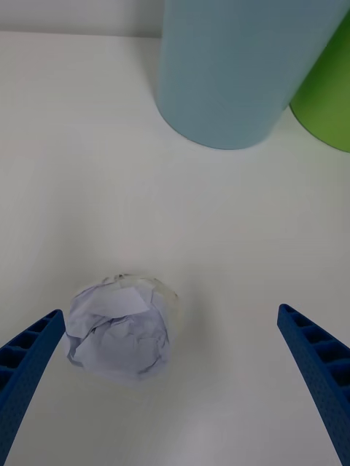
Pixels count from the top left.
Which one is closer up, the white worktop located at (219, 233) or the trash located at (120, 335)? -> The trash
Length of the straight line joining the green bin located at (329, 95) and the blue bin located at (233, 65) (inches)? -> 5.9 in
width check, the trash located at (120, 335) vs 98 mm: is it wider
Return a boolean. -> False
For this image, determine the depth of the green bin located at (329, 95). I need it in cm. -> 31.4 cm
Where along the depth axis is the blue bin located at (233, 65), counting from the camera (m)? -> 0.230 m
